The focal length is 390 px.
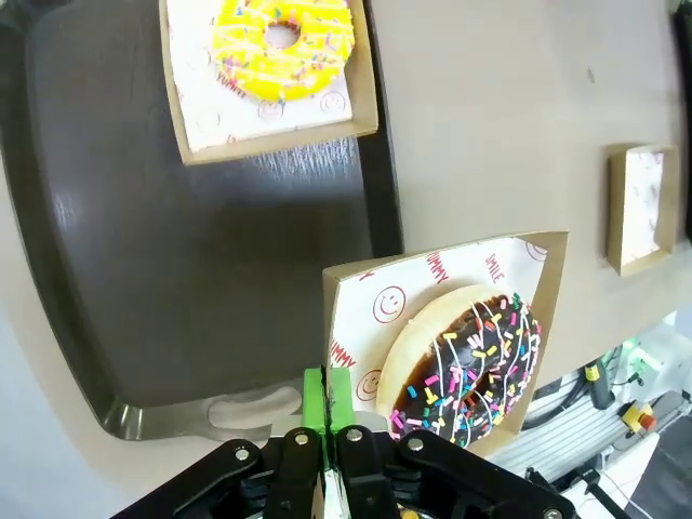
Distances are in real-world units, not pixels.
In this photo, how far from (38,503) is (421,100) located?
624mm

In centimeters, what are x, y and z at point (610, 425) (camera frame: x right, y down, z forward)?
(69.2, 40.4, 77.3)

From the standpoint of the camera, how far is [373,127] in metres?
0.253

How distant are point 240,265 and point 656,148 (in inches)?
19.59

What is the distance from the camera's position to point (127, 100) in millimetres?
237

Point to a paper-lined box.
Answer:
[362, 308]

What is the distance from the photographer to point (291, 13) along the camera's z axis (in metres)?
0.216

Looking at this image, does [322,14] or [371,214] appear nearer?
[322,14]

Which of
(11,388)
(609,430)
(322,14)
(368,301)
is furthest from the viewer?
(609,430)

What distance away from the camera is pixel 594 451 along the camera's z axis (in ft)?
2.593

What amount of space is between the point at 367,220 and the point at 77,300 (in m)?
0.247

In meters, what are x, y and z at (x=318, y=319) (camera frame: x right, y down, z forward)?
(-0.017, 0.044, 0.323)

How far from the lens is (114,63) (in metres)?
0.226

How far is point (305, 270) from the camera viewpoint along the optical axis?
0.308 metres

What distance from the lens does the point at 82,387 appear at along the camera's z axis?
0.274 meters

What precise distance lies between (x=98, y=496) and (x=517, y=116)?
23.41 inches

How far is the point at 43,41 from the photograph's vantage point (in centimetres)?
20.2

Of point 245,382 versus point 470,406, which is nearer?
point 470,406

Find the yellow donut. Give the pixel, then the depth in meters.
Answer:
(283, 44), 0.242 meters
